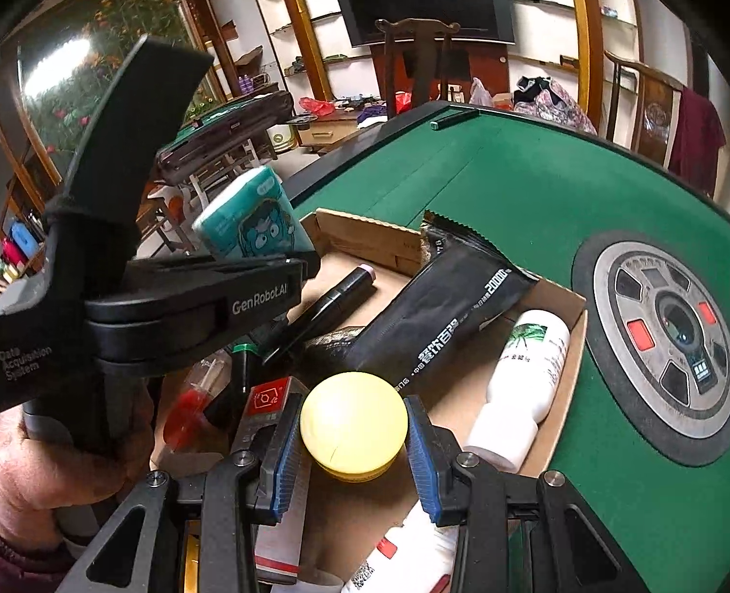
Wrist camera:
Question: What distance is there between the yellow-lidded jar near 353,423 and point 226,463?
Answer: 45 mm

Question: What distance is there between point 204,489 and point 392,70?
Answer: 980 mm

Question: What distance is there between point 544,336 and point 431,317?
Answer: 54 mm

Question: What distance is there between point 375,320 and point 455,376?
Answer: 53 mm

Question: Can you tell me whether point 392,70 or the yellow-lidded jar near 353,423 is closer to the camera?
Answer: The yellow-lidded jar near 353,423

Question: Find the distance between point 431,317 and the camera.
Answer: 125 mm

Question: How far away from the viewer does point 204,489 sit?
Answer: 56 mm

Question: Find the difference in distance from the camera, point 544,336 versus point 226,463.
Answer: 50 mm

